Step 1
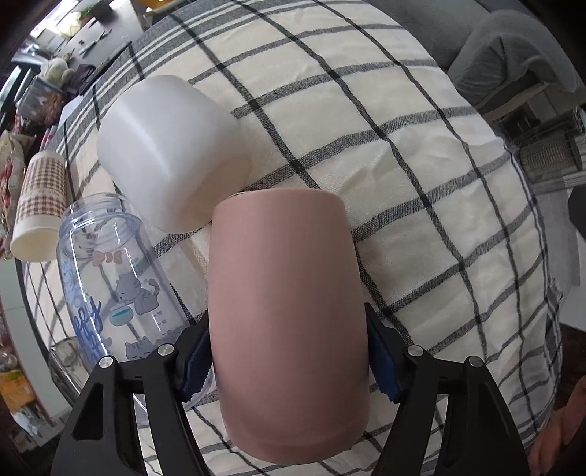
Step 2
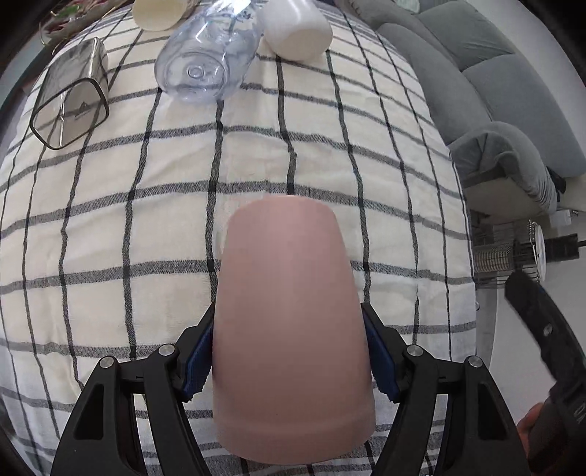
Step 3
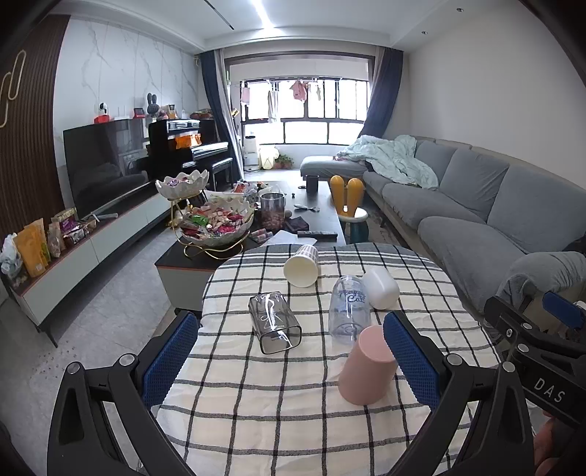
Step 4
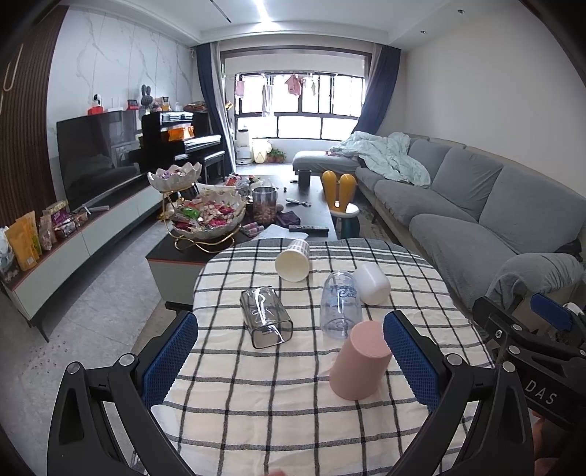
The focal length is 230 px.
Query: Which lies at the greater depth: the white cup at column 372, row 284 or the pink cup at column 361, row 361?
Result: white cup
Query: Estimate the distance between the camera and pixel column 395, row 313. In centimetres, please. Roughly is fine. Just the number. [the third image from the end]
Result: 17
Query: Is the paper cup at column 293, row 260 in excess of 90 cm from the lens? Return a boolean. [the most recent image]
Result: false
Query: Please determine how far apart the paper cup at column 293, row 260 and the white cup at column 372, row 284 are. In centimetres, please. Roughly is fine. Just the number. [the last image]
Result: 17
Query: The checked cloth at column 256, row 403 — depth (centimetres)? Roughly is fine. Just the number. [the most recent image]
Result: 26
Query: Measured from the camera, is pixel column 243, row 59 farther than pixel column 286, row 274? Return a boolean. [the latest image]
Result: true
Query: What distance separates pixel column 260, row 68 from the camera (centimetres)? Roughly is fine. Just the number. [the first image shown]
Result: 12
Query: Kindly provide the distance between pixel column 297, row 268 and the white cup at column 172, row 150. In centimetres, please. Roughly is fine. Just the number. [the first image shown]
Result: 7
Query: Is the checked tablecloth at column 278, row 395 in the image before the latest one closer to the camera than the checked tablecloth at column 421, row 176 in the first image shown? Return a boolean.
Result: false
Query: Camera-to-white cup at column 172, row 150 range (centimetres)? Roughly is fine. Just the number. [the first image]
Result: 8
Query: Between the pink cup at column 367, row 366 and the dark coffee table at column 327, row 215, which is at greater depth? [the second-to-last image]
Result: dark coffee table
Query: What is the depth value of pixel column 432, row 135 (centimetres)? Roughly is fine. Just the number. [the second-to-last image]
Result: 219
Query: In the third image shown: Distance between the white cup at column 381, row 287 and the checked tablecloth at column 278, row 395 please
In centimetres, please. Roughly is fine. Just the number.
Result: 27
